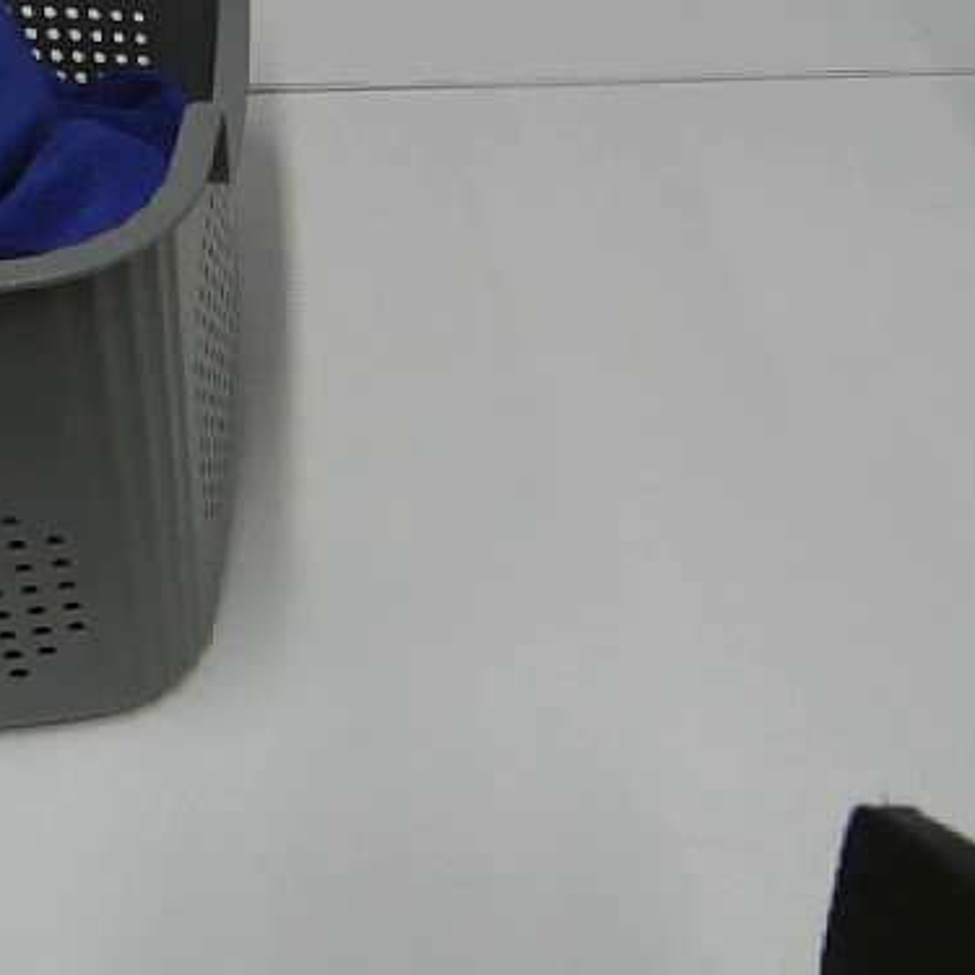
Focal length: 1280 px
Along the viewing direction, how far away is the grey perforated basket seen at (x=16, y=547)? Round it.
35 centimeters or so.

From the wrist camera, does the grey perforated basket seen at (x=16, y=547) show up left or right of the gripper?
My answer: left.

